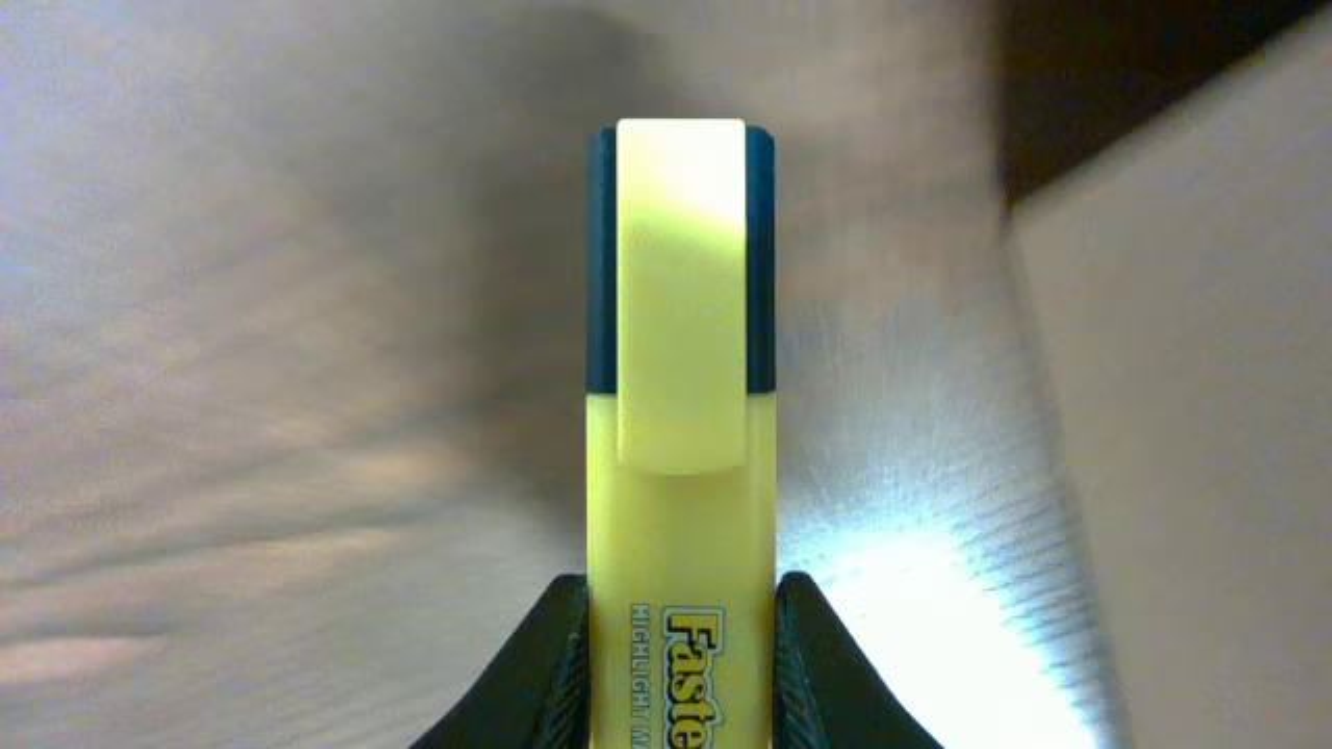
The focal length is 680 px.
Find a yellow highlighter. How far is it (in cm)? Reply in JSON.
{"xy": [681, 383], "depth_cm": 8.0}
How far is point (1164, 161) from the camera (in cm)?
13.0
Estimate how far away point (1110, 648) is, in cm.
13.7
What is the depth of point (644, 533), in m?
0.081
